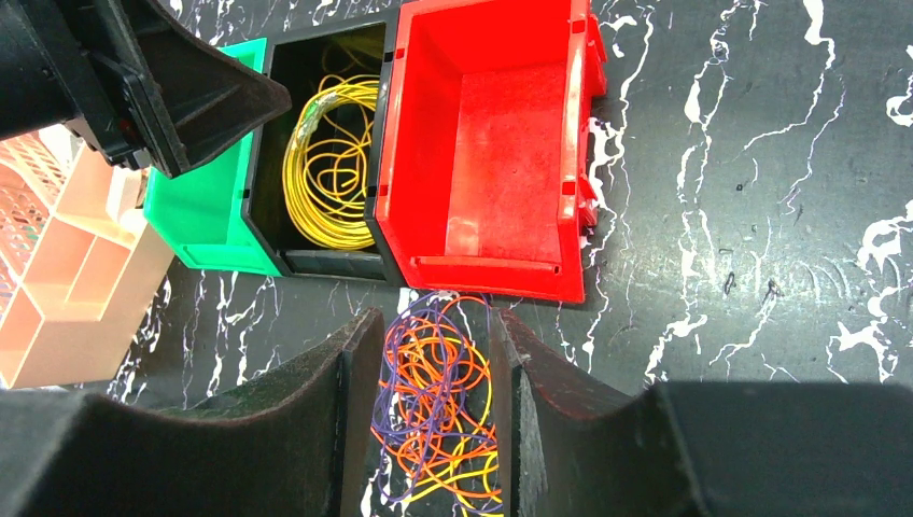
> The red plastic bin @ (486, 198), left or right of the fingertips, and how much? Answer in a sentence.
To be in line with the red plastic bin @ (486, 198), the fingertips should slide 0.031 m right.
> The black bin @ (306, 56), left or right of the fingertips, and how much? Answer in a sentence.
To be in line with the black bin @ (306, 56), the fingertips should slide 0.104 m left.
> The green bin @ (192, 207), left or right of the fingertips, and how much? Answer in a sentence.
To be in line with the green bin @ (192, 207), the fingertips should slide 0.226 m left.
